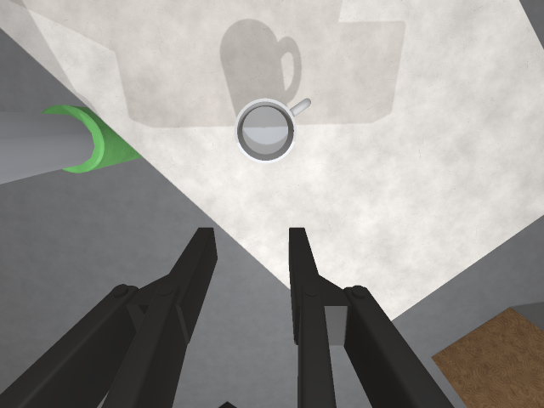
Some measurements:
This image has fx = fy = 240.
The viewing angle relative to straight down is 18 degrees.
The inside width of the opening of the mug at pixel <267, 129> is 7 centimetres.
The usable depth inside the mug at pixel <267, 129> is 6 centimetres.
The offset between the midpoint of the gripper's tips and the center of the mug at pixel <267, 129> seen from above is 5 centimetres.
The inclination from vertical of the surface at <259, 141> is 90 degrees.
